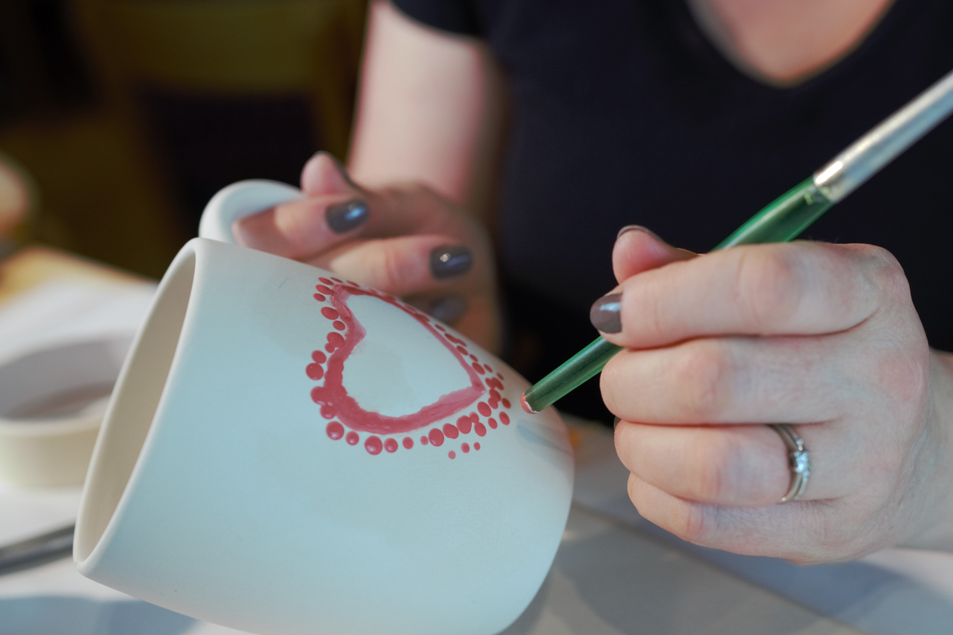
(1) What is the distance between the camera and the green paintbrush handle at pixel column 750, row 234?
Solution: 25.3 centimeters
